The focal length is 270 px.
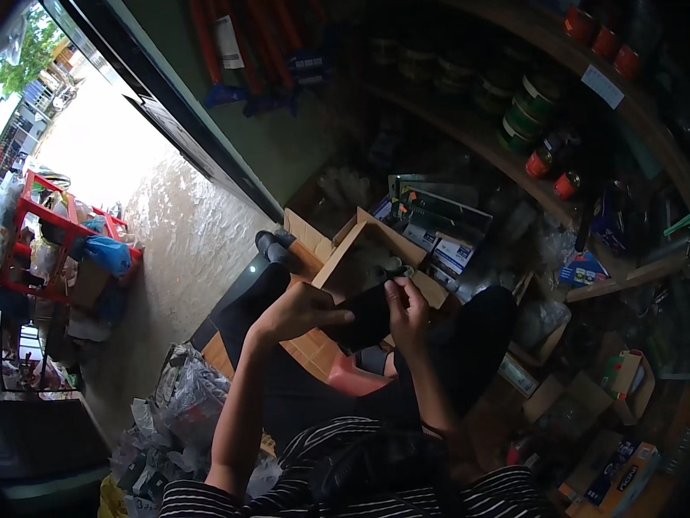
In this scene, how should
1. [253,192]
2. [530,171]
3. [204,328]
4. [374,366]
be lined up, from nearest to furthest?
[530,171], [374,366], [253,192], [204,328]

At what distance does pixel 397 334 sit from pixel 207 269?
1.13 metres

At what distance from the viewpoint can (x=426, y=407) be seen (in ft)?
1.23

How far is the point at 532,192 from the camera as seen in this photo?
535 millimetres

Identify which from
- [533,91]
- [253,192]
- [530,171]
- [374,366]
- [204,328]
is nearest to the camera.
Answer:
[533,91]

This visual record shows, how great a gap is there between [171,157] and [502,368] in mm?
2241

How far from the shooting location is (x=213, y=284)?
118.2 centimetres

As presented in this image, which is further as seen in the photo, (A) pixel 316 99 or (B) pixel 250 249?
(B) pixel 250 249

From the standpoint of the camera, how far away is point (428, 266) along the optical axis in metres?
0.82

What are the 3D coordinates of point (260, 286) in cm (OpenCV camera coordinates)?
(-31.6, 10.3, 96.3)

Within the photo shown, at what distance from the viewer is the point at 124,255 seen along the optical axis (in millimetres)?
1024

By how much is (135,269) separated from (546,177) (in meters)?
1.94

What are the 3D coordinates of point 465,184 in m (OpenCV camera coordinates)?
(0.402, -0.252, 0.799)

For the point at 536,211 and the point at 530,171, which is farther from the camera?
the point at 536,211

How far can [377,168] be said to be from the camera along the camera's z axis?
0.95m

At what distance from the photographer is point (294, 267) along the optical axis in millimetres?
1065

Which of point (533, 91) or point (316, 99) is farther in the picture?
point (316, 99)

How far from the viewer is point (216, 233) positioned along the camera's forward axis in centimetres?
127.8

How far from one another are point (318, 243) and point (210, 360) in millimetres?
742

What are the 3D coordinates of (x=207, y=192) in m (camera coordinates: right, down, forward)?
(-0.794, -0.393, 1.357)

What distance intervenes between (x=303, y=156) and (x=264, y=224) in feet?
1.65

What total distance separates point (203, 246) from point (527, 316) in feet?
4.99

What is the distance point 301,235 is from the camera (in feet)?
3.23
